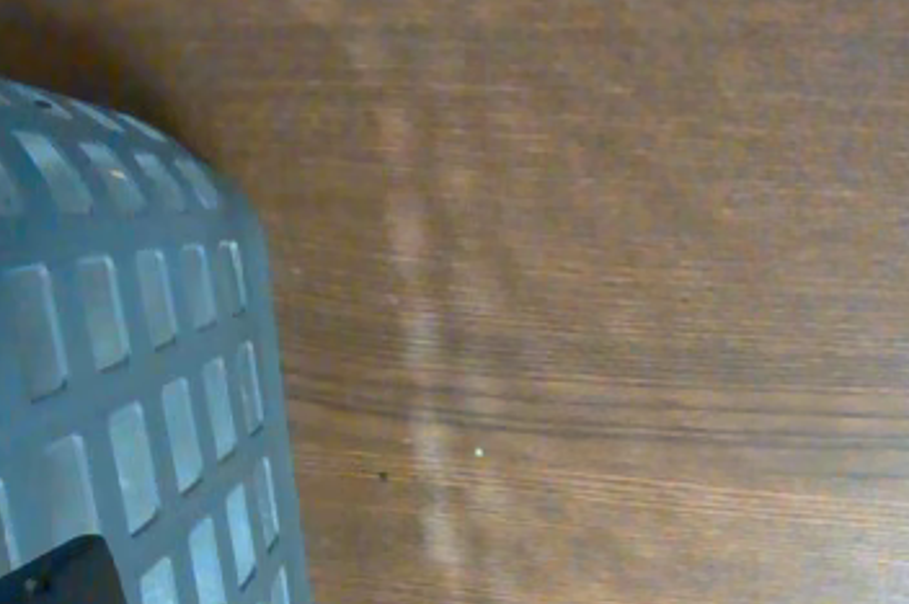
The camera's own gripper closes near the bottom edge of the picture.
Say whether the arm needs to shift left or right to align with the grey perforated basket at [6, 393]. left
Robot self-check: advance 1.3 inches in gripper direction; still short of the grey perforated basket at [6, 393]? yes
